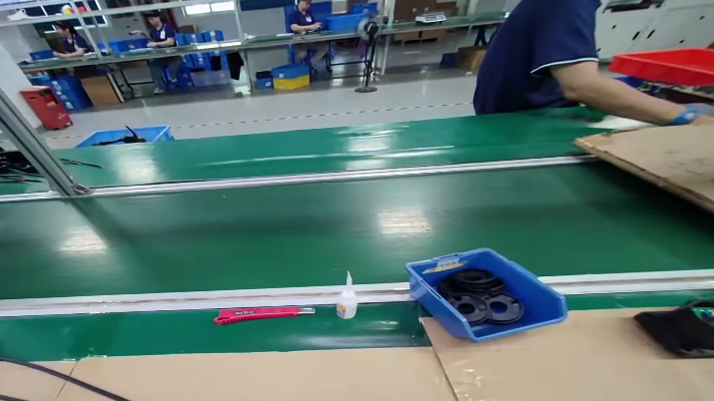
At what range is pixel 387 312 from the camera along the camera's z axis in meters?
0.398

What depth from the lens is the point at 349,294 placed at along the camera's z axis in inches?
14.08

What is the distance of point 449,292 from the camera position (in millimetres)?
405

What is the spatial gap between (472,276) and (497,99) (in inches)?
42.35

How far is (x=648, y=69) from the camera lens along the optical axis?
5.891 ft

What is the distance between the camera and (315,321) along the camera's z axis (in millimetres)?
372

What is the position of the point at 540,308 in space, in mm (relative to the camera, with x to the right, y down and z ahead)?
(201, 162, 379)

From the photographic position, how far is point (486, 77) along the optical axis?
4.346 feet

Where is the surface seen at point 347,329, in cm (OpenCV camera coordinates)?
(-0.7, 21.1, 36.5)

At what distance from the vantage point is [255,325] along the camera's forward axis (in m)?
0.353

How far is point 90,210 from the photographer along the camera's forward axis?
70.2 centimetres

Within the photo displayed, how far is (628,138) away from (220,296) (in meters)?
0.957

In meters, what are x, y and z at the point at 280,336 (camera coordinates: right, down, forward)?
(-0.089, 0.219, 0.343)

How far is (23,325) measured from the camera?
306mm
